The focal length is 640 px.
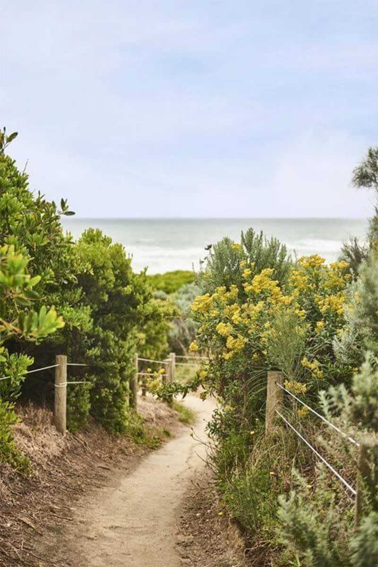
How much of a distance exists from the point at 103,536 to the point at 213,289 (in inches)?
141

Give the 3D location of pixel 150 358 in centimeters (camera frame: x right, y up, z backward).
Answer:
(-107, -210, -1795)

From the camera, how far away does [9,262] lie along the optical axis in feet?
11.0

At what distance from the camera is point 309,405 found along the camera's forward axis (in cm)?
627

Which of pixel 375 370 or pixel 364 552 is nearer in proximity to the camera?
pixel 364 552

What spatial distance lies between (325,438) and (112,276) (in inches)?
200

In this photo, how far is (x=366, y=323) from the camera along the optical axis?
5668 mm

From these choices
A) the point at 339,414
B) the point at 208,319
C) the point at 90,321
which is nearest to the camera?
the point at 339,414

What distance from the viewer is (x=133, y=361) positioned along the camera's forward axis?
12.3 m

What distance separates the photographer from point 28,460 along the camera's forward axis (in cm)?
728

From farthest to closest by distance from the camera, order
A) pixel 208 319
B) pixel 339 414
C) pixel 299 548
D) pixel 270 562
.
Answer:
pixel 208 319 > pixel 339 414 > pixel 270 562 > pixel 299 548

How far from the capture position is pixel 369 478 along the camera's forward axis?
365 cm

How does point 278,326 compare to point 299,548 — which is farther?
point 278,326

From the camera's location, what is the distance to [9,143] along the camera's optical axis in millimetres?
7184

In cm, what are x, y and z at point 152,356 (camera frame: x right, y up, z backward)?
(-103, -206, -1794)

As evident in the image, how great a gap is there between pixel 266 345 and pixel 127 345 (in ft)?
14.3

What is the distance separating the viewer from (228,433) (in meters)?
7.27

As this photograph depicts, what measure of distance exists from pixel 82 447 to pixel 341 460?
495cm

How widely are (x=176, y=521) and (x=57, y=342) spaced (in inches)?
122

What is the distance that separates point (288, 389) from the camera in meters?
6.18

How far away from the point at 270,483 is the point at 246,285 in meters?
2.83

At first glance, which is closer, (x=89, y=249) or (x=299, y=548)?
(x=299, y=548)

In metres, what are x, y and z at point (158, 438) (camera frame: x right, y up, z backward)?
(-0.55, -2.82, -11.62)
